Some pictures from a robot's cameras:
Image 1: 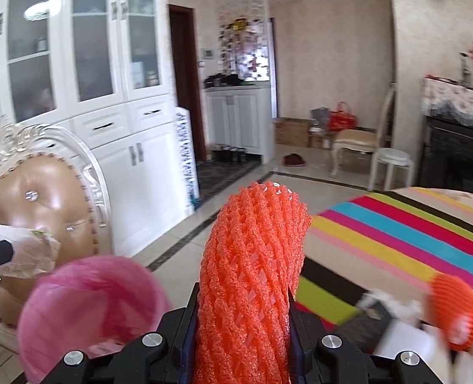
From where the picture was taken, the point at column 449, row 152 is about 6 feet away.
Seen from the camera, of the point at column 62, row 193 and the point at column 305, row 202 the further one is the point at column 305, row 202.
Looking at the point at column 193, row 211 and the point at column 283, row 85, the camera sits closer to the point at column 193, row 211.
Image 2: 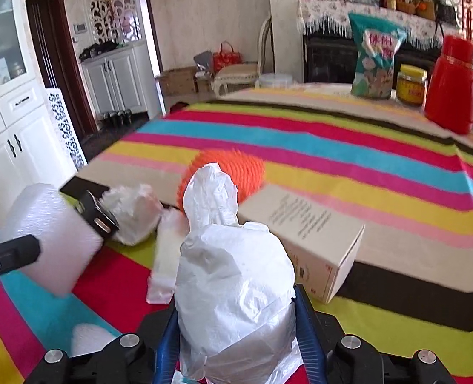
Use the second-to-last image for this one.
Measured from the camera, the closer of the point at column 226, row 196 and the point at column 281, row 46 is the point at column 226, row 196.
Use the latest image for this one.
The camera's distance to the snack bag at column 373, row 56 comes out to 2 feet.
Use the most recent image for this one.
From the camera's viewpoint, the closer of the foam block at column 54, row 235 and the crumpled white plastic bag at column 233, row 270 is the crumpled white plastic bag.
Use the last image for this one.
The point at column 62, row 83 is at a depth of 8 feet.
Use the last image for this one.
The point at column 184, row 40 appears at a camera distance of 12 feet.
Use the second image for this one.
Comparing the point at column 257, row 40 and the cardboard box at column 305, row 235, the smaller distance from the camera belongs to the cardboard box at column 305, row 235.
